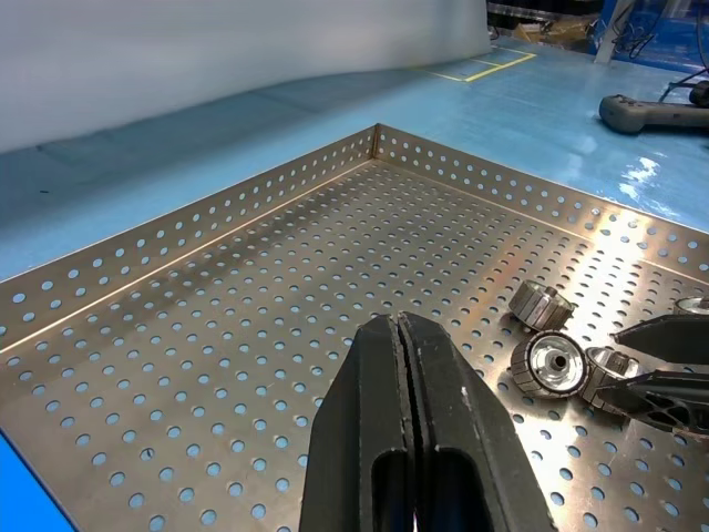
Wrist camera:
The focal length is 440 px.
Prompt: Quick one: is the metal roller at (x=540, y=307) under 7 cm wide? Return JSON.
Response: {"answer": true}

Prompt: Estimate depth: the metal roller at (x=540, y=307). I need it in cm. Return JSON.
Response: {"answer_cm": 28.1}

